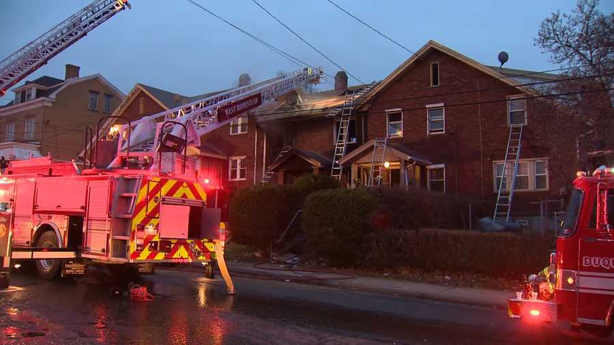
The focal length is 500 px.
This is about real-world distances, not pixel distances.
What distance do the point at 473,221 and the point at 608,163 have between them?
741 centimetres

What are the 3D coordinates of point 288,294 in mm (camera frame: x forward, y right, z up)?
(10766, -390, -2644)

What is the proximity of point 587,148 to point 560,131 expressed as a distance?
108cm

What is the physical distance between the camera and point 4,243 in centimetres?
823

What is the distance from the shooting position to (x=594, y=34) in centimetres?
1498

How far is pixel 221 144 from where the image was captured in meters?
31.5

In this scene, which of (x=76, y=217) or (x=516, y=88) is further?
(x=516, y=88)

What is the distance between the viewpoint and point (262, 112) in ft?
95.6

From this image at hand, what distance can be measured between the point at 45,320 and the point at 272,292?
195 inches

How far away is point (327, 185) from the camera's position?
68.1 feet

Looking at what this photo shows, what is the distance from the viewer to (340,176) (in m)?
24.6

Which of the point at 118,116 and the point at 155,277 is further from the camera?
the point at 155,277

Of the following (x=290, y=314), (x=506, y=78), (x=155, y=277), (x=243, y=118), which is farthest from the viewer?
(x=243, y=118)

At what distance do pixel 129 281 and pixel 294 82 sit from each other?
52.2ft

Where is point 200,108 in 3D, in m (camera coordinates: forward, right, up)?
(17.05, -3.65, 2.18)

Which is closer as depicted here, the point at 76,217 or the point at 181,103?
the point at 76,217

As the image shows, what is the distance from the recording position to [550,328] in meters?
7.85

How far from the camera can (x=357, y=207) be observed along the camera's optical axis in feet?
49.3

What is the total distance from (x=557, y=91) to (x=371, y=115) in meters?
11.1

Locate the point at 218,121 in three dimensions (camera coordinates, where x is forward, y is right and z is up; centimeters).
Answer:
(1772, -314, 181)

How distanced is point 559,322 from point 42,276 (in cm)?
1027

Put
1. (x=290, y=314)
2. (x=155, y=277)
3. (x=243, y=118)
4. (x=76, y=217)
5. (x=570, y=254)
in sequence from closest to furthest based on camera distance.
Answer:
(x=570, y=254) → (x=290, y=314) → (x=76, y=217) → (x=155, y=277) → (x=243, y=118)

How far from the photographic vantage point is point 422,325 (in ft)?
26.1
